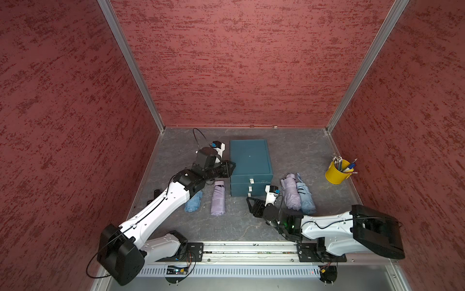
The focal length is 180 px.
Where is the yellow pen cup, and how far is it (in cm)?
(334, 176), 92.7 cm
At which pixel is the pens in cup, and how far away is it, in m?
(337, 160), 0.857 m
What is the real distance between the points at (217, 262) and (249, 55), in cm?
96.1
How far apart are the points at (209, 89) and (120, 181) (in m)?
0.665
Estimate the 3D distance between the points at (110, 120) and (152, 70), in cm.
35.9
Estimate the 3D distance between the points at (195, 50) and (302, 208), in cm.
93.0
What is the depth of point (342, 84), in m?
1.015
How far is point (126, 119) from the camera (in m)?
0.883
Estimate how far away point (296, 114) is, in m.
1.187
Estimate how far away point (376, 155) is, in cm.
85.9
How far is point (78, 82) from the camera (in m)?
0.614
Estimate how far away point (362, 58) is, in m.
0.897
